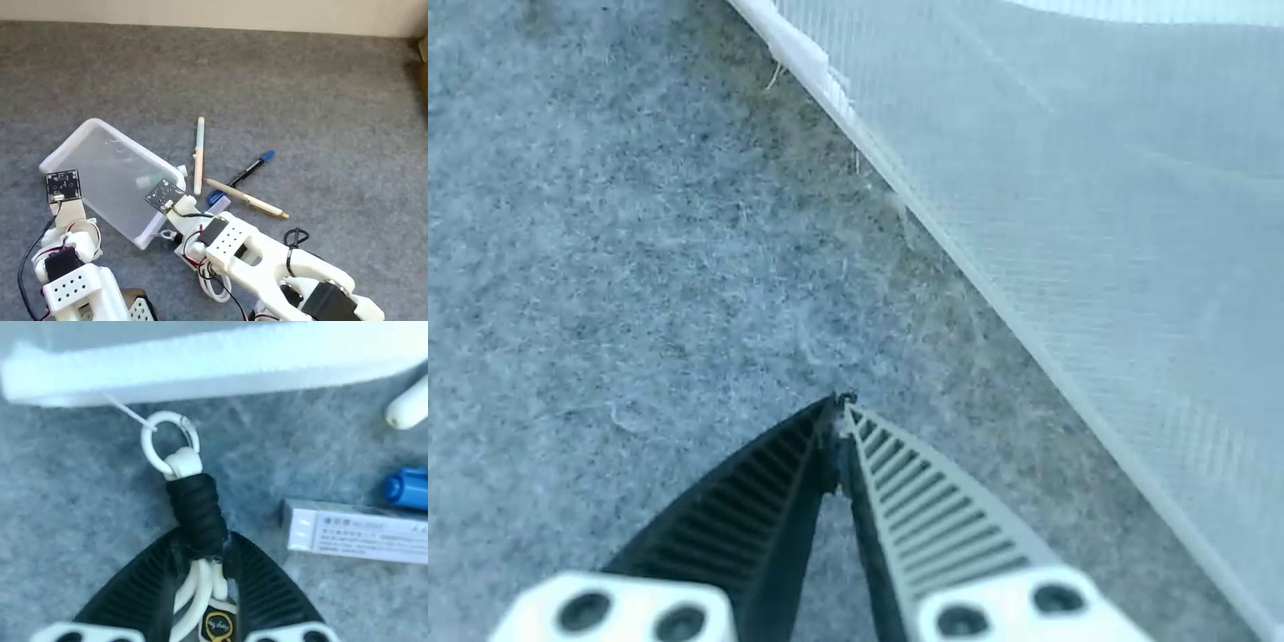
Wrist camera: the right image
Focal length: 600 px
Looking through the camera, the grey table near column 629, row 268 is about 15 cm away.
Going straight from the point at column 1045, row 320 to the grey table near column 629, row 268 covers 10 cm.
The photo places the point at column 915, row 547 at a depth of 9 cm.
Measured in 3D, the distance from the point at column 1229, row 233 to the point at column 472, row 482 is 18 cm.
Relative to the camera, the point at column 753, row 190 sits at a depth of 14 cm.
